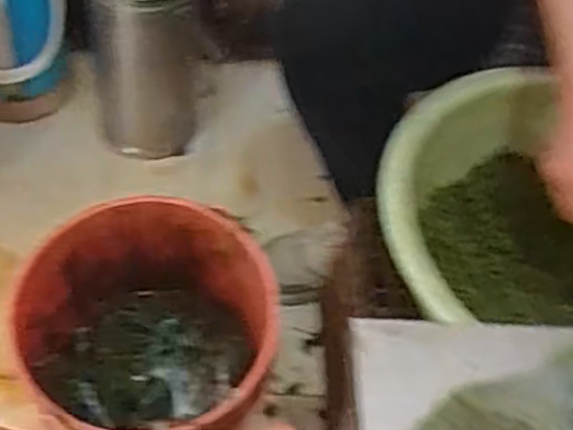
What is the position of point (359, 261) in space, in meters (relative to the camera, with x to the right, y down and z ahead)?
(0.089, 0.056, 0.981)

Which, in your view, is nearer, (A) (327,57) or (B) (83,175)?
(A) (327,57)

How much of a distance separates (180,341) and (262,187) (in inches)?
12.89

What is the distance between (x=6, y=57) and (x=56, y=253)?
0.320m

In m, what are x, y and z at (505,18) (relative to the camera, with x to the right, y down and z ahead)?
(0.251, -0.226, 0.913)

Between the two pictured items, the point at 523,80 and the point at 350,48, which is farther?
the point at 350,48

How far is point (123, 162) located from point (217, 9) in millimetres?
260

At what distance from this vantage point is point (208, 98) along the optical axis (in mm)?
1199

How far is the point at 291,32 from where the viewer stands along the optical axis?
3.274ft

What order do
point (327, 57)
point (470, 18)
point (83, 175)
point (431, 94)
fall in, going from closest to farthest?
1. point (431, 94)
2. point (470, 18)
3. point (327, 57)
4. point (83, 175)

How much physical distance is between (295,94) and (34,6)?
36.0 cm

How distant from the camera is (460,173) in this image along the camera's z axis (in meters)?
0.888

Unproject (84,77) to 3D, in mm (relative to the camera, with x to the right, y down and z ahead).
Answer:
(-318, -217, 1234)

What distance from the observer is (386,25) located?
948 mm

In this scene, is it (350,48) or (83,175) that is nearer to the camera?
(350,48)

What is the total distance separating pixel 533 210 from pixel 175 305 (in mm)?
425

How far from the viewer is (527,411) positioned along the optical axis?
1.589ft

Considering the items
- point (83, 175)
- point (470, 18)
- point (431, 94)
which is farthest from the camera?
point (83, 175)

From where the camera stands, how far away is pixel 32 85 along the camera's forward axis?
1060mm

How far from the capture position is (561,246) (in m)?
0.898

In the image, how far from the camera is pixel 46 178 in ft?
3.623

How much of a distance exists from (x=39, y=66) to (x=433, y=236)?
549 millimetres

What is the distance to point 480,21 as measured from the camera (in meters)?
0.927
